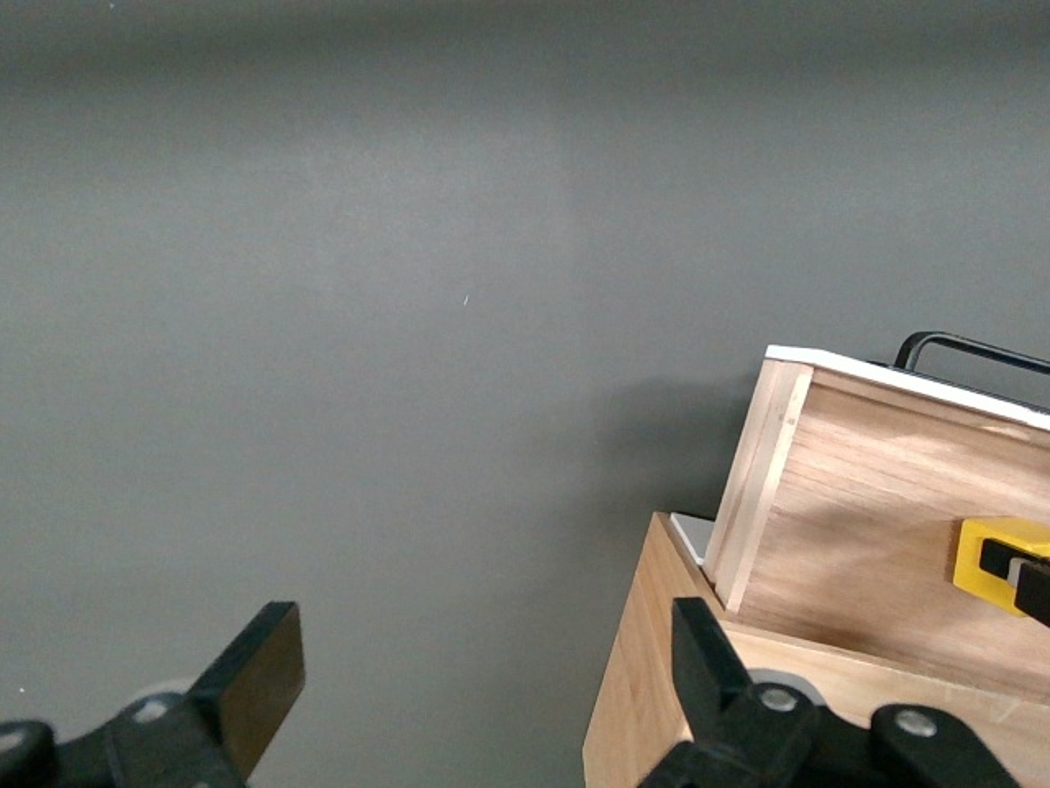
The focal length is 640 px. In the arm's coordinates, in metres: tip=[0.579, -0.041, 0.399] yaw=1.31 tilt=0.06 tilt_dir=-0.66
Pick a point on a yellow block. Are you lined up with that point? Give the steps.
Yellow block: pixel (1014, 532)
Where the gripper would land: (529, 406)
Error right in the picture ≈ 0.317 m
Error up in the picture ≈ -0.062 m
Picture right, in the arm's axes = (cos(yaw), sin(yaw)) = (cos(1.31), sin(1.31)) = (0.258, 0.966)
Picture up, in the arm's axes = (-sin(yaw), cos(yaw)) = (-0.966, 0.258)
Move = error right × picture right + error up × picture up = 0.317 × (0.258, 0.966) + (-0.062) × (-0.966, 0.258) = (0.142, 0.290) m
Target = tip + move = (0.579, -0.041) + (0.142, 0.290) = (0.721, 0.249) m
Length of the move = √(0.142² + 0.290²) = 0.323 m
Lined up (within 0.02 m)? 0.323 ≥ 0.02, so no
